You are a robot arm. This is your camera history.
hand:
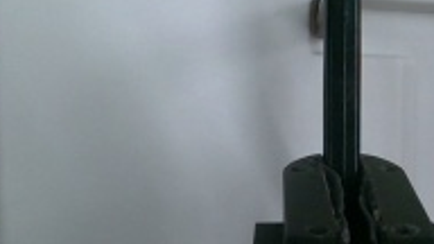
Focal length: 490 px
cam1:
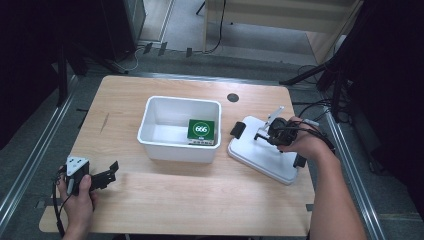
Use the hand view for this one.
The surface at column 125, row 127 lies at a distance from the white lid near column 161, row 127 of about 0.01 m.
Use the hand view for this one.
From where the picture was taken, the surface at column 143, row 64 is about 0.17 m away.
